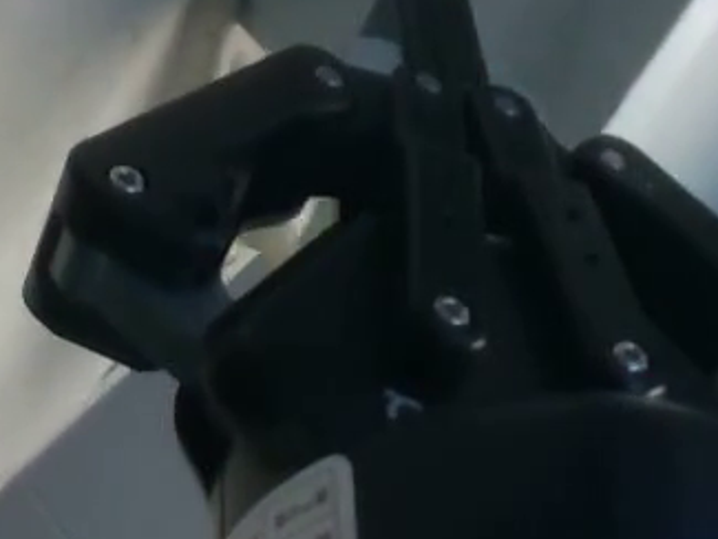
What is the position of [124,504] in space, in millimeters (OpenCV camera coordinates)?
(-250, 252, 1431)

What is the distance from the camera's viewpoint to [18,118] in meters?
0.57

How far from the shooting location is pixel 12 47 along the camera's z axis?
532mm

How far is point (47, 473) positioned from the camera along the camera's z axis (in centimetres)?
145.9

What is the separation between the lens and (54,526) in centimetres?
143.7

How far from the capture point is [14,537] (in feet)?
4.74

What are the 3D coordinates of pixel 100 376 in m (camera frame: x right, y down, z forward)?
(-0.151, 0.063, 0.776)

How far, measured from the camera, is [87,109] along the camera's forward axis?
592 mm

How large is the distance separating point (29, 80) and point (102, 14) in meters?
0.04

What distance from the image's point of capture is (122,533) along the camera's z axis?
1.42 m

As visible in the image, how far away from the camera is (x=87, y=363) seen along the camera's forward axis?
2.483ft

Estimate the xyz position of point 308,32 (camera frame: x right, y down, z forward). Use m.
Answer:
(-0.022, -0.103, 0.578)

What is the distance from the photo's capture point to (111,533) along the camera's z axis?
142.3cm
